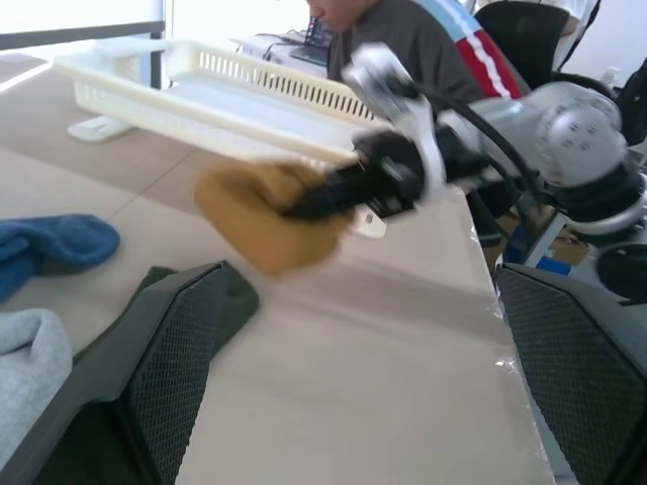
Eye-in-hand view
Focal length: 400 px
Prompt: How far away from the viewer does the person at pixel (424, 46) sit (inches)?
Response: 33.1 inches.

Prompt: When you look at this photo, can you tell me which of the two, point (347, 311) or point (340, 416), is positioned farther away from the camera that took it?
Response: Point (347, 311).

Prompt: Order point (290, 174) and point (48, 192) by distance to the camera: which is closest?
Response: Point (290, 174).

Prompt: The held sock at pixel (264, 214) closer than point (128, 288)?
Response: Yes.

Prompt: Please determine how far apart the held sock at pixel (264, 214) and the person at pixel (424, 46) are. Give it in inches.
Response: 29.2 inches.

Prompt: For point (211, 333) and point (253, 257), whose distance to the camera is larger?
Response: Point (253, 257).

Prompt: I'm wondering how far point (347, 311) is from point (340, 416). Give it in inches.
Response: 3.9 inches.

